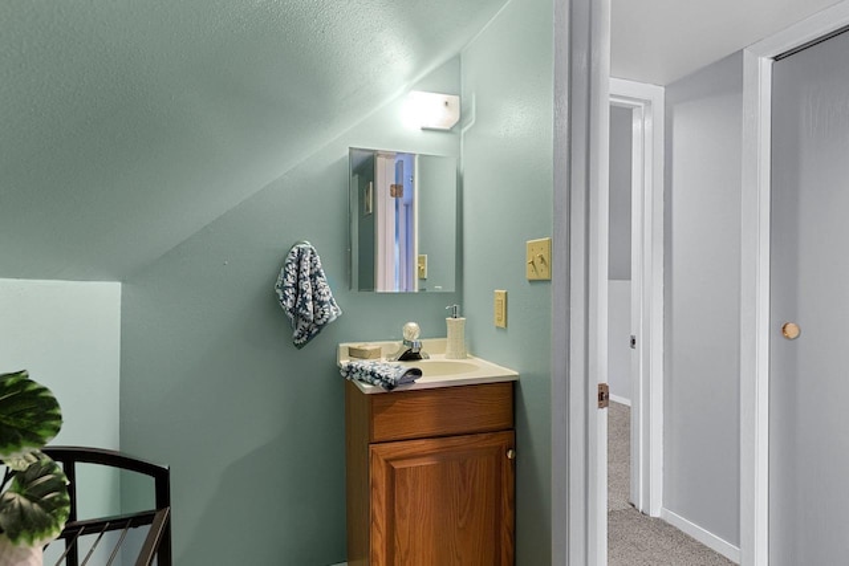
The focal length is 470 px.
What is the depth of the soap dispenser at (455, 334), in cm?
195.6
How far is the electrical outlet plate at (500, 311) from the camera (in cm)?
174.5
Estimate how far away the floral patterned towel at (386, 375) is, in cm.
150.1
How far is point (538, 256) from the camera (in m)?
1.489
